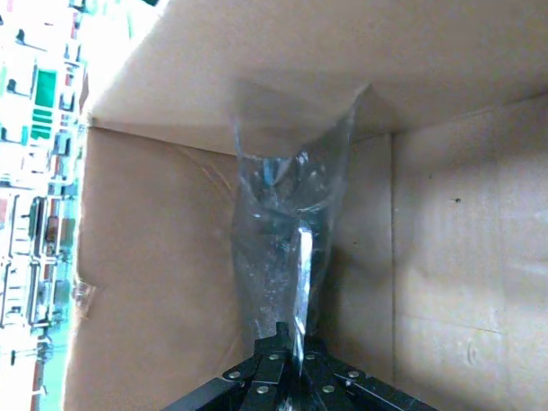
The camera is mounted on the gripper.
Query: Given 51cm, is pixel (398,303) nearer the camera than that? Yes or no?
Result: yes
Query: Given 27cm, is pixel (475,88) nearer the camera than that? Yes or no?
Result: yes
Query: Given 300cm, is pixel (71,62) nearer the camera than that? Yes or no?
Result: no
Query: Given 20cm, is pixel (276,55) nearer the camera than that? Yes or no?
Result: yes
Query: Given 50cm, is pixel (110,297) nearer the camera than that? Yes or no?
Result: yes
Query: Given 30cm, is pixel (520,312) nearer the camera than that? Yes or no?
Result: yes
